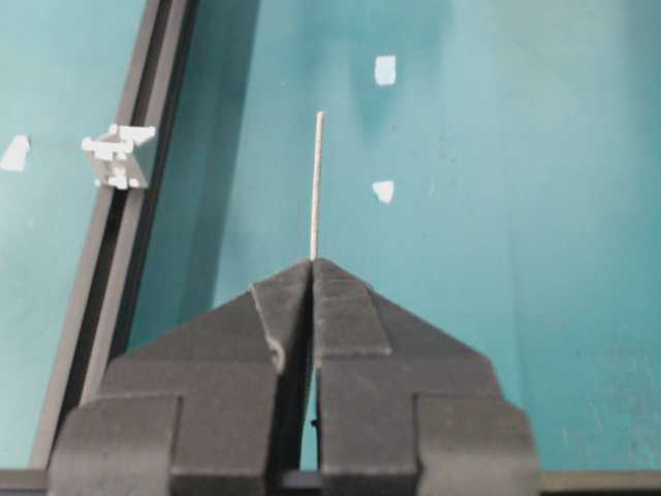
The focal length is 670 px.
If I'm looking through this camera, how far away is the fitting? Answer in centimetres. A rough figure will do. 25
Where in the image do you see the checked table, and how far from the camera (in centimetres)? Checked table not found
